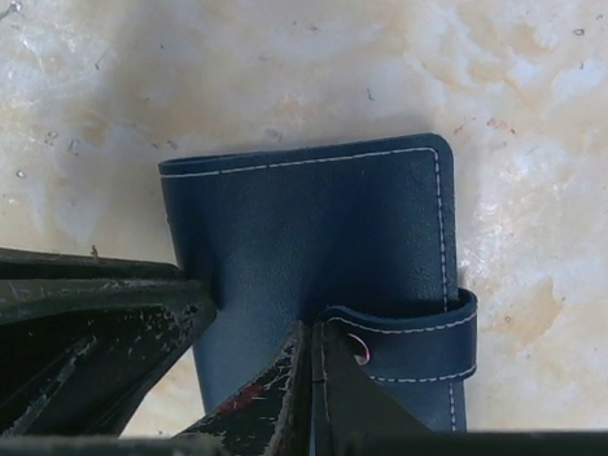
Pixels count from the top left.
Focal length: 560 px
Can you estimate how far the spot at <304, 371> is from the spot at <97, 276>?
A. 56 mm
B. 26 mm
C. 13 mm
A. 56 mm
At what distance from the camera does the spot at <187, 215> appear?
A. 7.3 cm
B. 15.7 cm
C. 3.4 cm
B. 15.7 cm
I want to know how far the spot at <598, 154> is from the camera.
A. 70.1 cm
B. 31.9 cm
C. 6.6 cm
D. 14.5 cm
D. 14.5 cm
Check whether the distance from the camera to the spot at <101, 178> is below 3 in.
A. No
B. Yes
A. No
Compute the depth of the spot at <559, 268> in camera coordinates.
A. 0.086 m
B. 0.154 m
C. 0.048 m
B. 0.154 m
